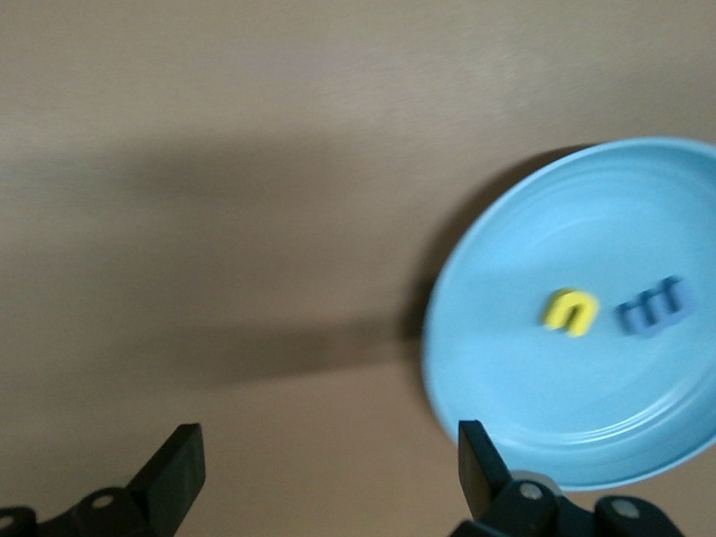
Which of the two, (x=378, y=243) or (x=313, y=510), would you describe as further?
(x=313, y=510)

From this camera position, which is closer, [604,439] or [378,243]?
[378,243]

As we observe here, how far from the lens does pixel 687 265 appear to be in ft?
0.769

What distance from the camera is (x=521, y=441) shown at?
0.256 metres

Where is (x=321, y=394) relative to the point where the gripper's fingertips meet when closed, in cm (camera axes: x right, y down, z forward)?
(-1.1, 1.1, 8.4)

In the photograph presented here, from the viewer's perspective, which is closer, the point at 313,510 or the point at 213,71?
the point at 213,71

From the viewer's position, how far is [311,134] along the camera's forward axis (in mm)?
207

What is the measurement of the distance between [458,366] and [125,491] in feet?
0.568

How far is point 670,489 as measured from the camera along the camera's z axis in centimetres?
28.6

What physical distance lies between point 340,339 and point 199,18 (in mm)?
168

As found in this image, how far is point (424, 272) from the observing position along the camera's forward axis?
9.05 inches

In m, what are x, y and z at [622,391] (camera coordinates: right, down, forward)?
(0.155, 0.072, 0.254)

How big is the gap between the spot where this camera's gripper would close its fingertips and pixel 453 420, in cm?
9.5

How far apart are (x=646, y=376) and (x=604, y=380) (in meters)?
0.025

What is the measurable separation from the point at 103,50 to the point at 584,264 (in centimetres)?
25.6

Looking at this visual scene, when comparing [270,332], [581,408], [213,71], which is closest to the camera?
[213,71]

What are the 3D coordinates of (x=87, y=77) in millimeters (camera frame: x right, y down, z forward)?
(-123, -87, 193)

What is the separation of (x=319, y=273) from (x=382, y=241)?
0.037 meters

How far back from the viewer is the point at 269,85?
0.653 feet

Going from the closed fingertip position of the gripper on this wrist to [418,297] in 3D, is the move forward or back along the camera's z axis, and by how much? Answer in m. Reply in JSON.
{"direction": "forward", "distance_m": 0.070}

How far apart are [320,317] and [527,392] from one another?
129mm

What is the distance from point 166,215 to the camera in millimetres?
213

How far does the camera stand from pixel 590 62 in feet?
0.671

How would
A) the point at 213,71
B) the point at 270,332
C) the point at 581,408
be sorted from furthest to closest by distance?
the point at 581,408 → the point at 270,332 → the point at 213,71

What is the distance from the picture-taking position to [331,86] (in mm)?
201

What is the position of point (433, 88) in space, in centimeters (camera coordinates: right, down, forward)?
(3.5, -8.6, 20.4)

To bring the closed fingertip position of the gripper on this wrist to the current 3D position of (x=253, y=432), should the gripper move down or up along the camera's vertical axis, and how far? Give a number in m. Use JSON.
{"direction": "down", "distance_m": 0.035}
